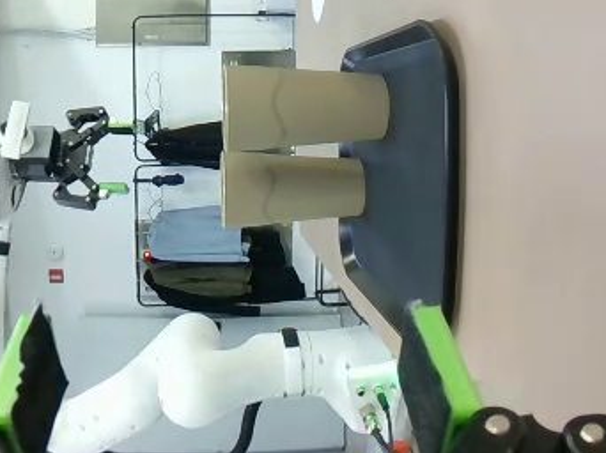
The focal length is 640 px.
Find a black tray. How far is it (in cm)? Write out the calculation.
Pixel: (399, 246)
Endpoints: (398, 30), (398, 328)
Span in pixels = 328 - 30 = 298 px
True span ≈ 26.2 cm
Distance from the camera = focal length * true span / span in pixels = 640 * 26.2 / 298 = 56.3 cm
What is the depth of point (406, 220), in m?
0.545
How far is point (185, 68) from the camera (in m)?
4.267
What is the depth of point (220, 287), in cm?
396.9
